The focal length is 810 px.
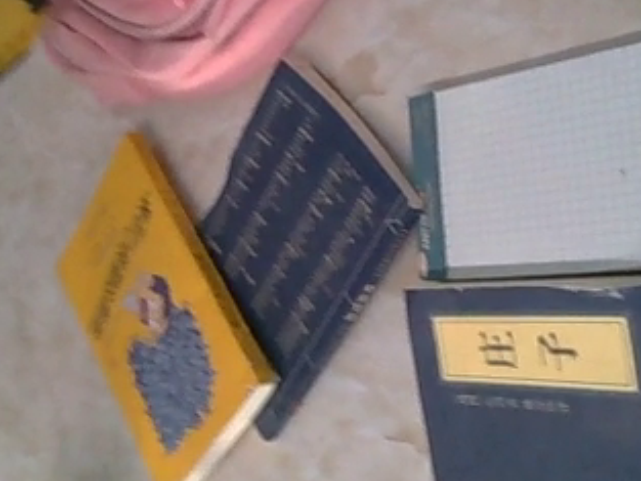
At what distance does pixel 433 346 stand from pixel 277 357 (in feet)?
0.410

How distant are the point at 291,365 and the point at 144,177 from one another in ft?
0.554

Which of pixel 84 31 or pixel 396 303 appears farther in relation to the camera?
pixel 84 31

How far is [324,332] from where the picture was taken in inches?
17.46

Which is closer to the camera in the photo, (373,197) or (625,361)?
(625,361)

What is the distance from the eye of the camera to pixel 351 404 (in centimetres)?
44.7

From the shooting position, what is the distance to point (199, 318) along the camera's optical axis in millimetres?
498

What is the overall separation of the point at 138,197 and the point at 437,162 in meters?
0.234

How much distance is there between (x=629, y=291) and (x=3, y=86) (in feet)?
1.987

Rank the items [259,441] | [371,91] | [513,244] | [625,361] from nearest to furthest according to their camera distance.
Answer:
[625,361], [513,244], [371,91], [259,441]

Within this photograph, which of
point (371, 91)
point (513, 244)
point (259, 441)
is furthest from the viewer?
point (259, 441)

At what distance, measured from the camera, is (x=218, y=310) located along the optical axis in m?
0.484

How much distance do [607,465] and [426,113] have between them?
0.589 feet

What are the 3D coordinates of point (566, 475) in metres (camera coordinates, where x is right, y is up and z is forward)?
(0.104, -0.100, 0.344)

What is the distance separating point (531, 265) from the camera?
0.368m

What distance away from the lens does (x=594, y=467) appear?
333 millimetres

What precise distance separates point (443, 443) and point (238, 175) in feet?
0.666

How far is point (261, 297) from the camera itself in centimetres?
48.3

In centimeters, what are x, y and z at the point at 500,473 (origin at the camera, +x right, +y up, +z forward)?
(8.1, -10.5, 36.6)

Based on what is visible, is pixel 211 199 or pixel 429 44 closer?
pixel 429 44

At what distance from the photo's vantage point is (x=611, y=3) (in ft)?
1.113

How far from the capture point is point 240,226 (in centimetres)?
49.3

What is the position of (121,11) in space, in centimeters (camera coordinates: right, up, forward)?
(-12.2, 14.1, 48.9)
